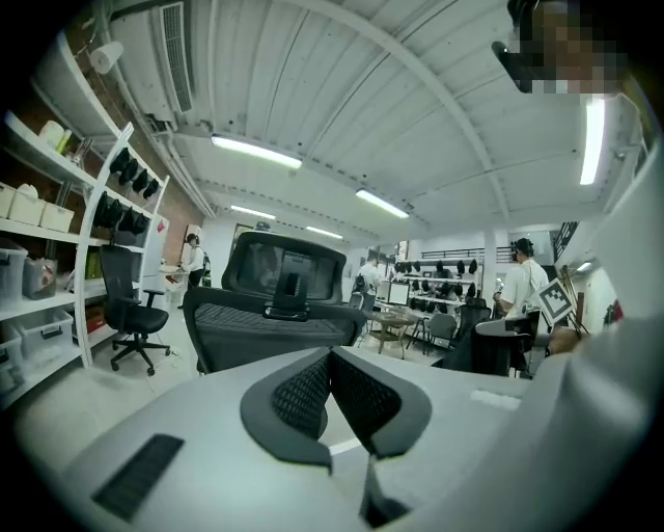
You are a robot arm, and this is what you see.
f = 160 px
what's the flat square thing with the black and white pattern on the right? A fiducial marker
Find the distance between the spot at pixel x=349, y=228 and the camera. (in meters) 5.07 m.
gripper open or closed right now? The gripper looks closed or nearly closed, with its fingertips together.
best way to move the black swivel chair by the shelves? Push it slowly on its casters
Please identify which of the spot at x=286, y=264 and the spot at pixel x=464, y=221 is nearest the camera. The spot at x=286, y=264.
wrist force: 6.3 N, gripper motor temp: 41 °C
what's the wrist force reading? The wrist force reads 6.3 N.
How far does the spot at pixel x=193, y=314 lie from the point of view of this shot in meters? 0.31 m.
